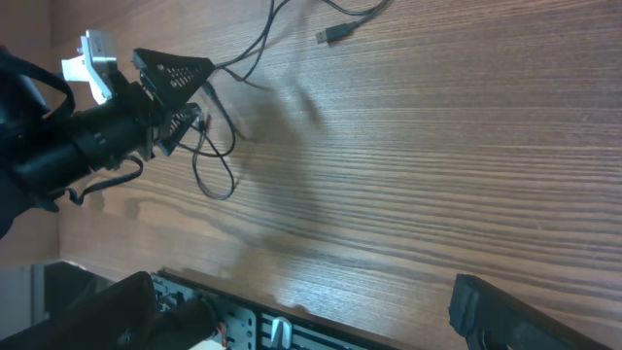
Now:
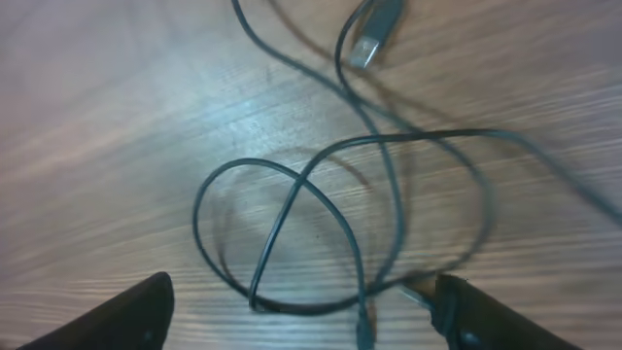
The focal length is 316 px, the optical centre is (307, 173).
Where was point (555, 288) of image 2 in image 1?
[440, 182]
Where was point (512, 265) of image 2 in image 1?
[422, 166]
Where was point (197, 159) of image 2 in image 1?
[274, 77]
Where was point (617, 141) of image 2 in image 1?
[485, 108]
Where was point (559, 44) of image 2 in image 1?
[472, 53]
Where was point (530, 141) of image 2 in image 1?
[447, 100]
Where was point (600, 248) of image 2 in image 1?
[465, 163]
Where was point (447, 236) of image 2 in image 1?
[395, 145]
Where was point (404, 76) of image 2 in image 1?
[397, 53]
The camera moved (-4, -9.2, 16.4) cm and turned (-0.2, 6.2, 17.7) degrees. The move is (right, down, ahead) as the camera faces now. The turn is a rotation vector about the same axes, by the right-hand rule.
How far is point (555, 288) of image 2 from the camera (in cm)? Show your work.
Match in image 1: (440, 182)
Lens distortion: small
Without the rotation = (440, 182) rotated by (0.2, -6.2, -17.7) degrees = (398, 146)
Parallax in x = 398 - 555 = -157 px
Pixels from centre = 398 - 307 = 91 px
Depth = (focal length * move right - pixels from centre * move ahead) / parallax = (316 * (-4) - 91 * 16.4) / (-157) = (-1264 - 1492.4) / (-157) = -2756.4 / (-157) = 17.6 cm
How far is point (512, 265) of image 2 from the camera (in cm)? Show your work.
Match in image 1: (422, 166)
Lens distortion: small
Without the rotation = (422, 166) rotated by (0.2, -6.2, -17.7) degrees = (378, 137)
Parallax in x = 378 - 512 = -134 px
Pixels from centre = 378 - 307 = 71 px
Depth = (focal length * move right - pixels from centre * move ahead) / parallax = (316 * (-4) - 71 * 16.4) / (-134) = (-1264 - 1164.4) / (-134) = -2428.4 / (-134) = 18.1 cm
